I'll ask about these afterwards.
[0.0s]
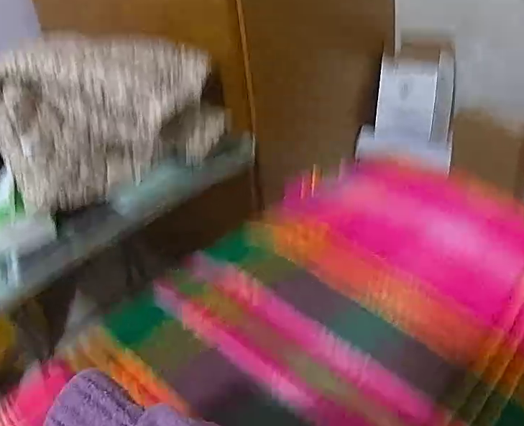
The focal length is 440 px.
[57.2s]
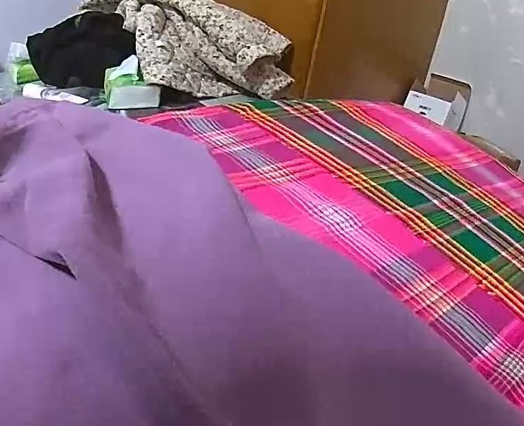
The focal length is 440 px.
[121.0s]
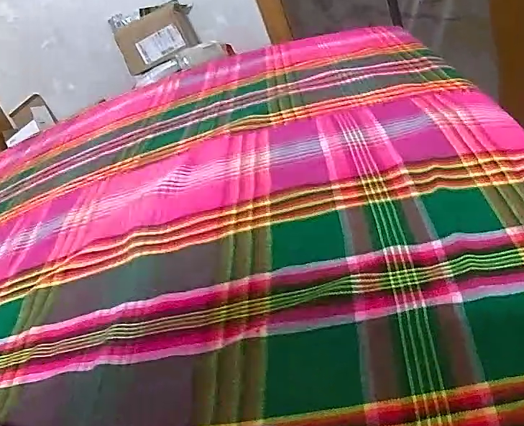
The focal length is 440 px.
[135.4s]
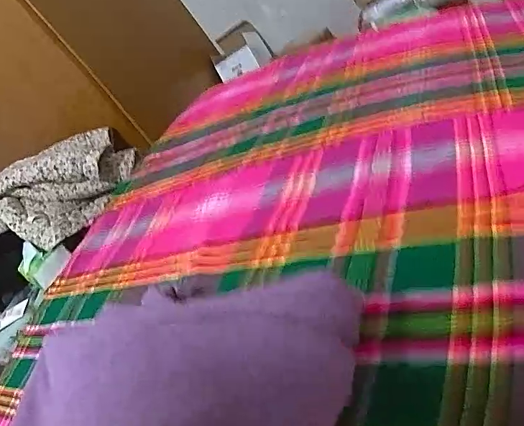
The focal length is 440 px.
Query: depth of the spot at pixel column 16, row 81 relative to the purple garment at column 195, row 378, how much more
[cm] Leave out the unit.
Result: 93.0
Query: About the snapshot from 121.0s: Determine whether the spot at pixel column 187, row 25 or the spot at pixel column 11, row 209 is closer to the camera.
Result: spot at pixel column 11, row 209
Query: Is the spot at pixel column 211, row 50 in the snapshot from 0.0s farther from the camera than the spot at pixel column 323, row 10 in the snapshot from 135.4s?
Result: No.
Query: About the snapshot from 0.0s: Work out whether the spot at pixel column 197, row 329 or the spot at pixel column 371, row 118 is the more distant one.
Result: spot at pixel column 371, row 118
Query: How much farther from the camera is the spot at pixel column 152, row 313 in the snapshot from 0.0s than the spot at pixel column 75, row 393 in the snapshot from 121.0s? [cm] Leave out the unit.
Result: 6.2
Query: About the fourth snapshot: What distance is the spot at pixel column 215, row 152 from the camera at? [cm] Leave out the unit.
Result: 49.4
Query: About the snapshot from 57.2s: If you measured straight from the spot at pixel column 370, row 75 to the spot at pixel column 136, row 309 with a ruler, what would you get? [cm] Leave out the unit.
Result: 117.8
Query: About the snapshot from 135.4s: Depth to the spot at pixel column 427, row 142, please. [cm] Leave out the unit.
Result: 30.7
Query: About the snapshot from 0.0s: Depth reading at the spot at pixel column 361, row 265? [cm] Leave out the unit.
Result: 26.2
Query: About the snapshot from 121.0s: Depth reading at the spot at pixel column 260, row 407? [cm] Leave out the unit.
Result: 15.1
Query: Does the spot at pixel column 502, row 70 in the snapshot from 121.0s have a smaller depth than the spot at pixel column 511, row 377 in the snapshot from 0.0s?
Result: No.
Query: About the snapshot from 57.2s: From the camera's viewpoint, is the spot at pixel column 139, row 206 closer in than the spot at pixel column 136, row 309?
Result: No.
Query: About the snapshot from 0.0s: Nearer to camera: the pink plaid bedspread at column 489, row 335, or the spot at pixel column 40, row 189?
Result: pink plaid bedspread at column 489, row 335
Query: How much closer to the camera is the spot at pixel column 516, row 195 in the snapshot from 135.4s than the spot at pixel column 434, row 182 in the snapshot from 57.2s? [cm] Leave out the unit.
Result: 17.9
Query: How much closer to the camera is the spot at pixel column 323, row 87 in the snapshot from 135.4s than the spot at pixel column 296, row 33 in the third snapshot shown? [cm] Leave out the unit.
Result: 105.6
